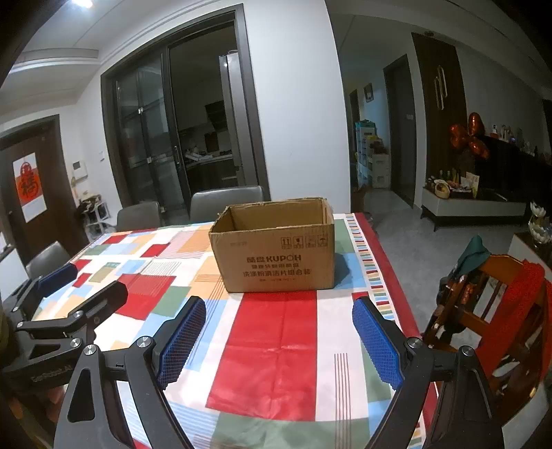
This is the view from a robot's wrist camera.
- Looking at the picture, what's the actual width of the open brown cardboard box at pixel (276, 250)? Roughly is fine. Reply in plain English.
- The estimated width of the open brown cardboard box at pixel (276, 250) is 0.23 m.
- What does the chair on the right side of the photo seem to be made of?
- The chair seems to be made of wood.
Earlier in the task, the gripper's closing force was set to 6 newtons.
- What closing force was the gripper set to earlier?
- The gripper's closing force was set to 6 newtons.
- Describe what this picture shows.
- A brown box sits on a table with a colourful patchwork cover in a room with chairs, tall dark-framed glass doors and white walls, with black gripper parts in the foreground.
